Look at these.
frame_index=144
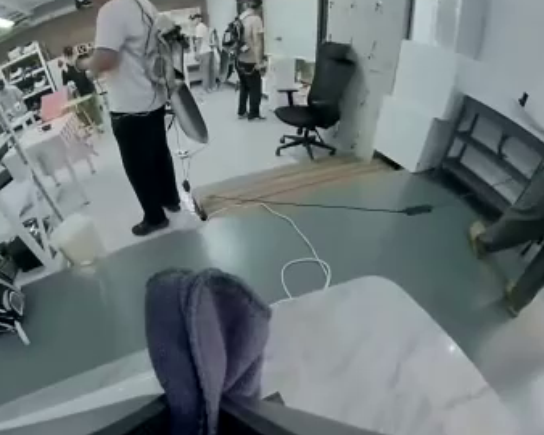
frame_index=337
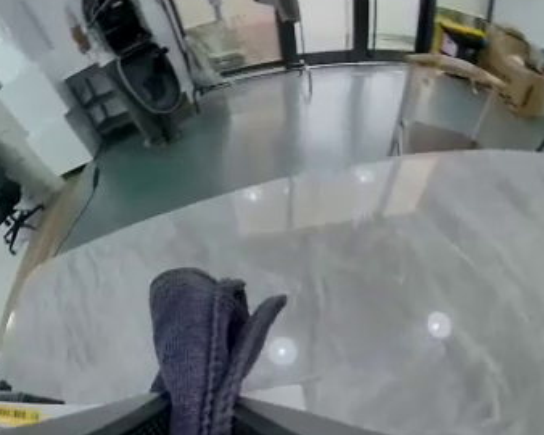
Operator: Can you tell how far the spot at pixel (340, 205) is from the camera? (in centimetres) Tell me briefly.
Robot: About 29 cm from the camera.
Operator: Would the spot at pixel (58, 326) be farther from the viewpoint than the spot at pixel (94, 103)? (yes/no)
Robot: No.
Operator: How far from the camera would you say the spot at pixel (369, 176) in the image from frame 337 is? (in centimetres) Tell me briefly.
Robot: Roughly 31 cm from the viewpoint.
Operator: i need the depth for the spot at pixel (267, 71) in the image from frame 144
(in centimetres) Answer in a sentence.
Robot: It's roughly 355 cm from the lens.
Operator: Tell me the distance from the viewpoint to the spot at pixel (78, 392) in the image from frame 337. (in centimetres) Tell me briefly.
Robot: Around 15 cm.
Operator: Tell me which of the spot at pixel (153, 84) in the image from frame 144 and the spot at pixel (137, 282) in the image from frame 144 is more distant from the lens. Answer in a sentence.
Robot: That's the spot at pixel (153, 84) in the image from frame 144.
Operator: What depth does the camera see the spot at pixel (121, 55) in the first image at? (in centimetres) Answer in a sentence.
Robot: It's 105 cm away.
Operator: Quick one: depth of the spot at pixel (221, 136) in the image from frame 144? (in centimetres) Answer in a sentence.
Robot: It's roughly 308 cm from the lens.
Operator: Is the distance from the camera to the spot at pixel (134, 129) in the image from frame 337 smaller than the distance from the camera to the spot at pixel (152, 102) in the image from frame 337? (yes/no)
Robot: No.
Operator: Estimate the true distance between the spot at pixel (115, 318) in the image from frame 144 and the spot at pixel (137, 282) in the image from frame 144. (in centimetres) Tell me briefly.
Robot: About 22 cm.
